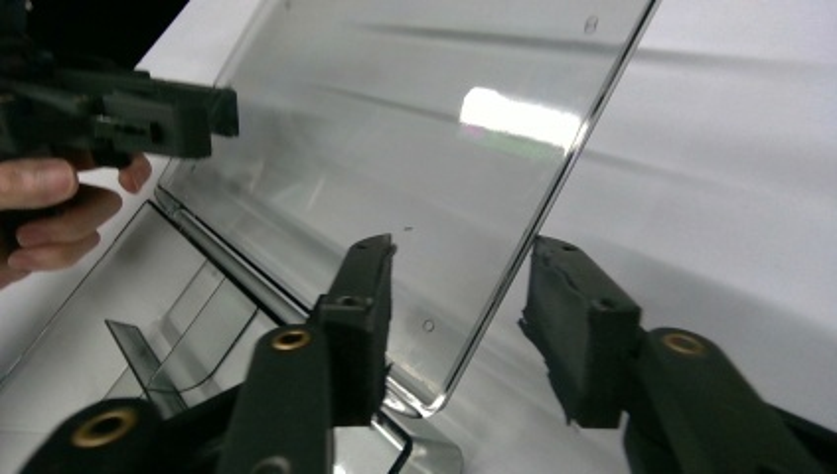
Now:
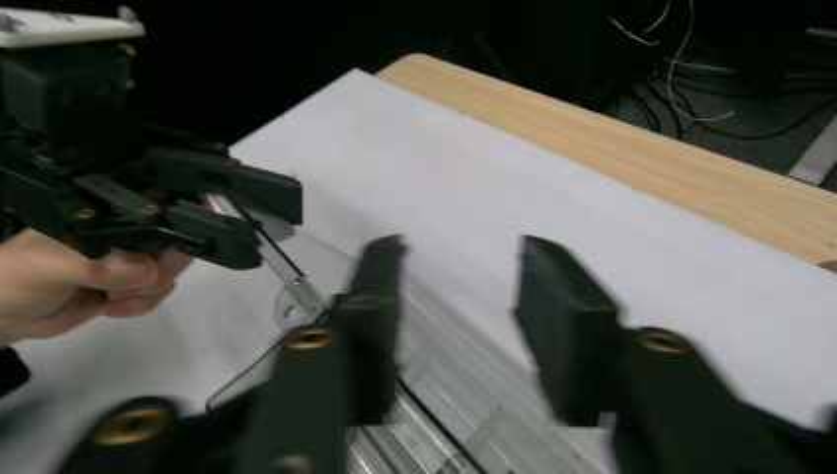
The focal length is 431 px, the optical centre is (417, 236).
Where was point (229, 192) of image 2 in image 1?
moved
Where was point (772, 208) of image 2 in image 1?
out of view
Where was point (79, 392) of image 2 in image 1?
out of view
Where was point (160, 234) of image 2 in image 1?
moved
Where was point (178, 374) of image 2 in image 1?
[27, 388]
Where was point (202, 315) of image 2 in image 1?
[56, 311]
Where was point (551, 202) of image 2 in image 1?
[422, 26]
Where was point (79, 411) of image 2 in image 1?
out of view
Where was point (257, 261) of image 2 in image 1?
moved
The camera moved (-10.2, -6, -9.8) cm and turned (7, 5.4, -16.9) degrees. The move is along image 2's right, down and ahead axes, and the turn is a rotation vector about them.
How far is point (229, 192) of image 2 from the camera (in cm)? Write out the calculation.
In image 1: it moved, so can't triangulate
Estimated depth ~ 23.0 cm
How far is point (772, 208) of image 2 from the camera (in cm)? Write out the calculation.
In image 1: out of view, so can't triangulate
Estimated depth ~ 33.7 cm
